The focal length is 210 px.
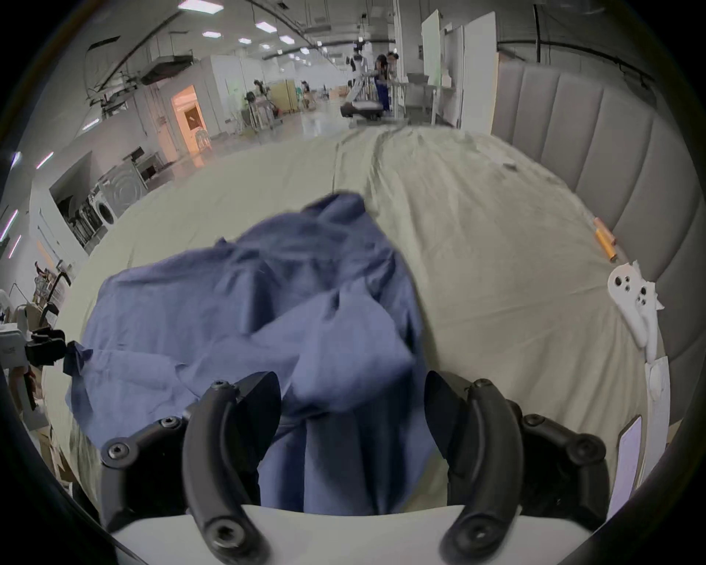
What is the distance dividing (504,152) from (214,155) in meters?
5.075

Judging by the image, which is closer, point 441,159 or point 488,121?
point 441,159

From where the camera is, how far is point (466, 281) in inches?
7.85

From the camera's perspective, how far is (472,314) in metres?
0.177

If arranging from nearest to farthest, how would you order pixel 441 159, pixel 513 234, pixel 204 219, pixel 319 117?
pixel 513 234 → pixel 204 219 → pixel 441 159 → pixel 319 117

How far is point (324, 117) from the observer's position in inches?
147.12

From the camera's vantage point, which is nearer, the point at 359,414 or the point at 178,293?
the point at 359,414

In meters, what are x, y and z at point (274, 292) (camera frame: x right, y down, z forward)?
(-0.078, 0.010, 0.198)

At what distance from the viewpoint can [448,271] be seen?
21.0cm

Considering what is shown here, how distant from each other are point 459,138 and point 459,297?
648 mm

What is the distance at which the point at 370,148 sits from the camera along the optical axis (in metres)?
0.466

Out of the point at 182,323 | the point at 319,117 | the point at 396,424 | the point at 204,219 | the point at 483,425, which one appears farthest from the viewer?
the point at 319,117

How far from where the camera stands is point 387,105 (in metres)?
2.992

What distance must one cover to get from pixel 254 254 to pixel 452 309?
219 millimetres

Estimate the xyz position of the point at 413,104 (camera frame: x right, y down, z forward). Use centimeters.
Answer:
(138.8, -412.5, 355.1)

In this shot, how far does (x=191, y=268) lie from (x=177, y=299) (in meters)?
0.049

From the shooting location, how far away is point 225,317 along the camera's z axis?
0.606ft

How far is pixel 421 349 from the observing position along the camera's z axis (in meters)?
0.156

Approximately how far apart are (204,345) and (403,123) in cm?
381.4

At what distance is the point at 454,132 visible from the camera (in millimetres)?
584

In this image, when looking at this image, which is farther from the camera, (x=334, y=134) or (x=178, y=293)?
(x=334, y=134)

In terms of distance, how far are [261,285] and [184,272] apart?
0.480 ft

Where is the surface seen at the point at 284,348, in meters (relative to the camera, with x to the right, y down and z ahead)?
(-0.065, 0.063, 0.187)
